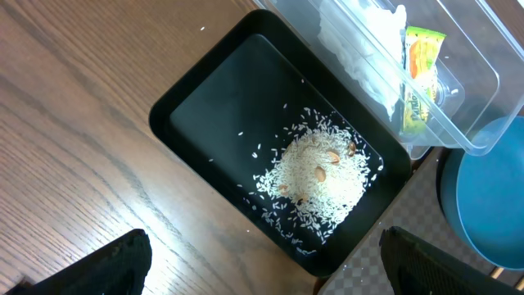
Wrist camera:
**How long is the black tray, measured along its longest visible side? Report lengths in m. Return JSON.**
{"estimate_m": 0.28}

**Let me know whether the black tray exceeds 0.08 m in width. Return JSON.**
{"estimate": true}

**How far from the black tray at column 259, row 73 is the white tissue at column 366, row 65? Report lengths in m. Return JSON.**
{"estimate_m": 0.13}

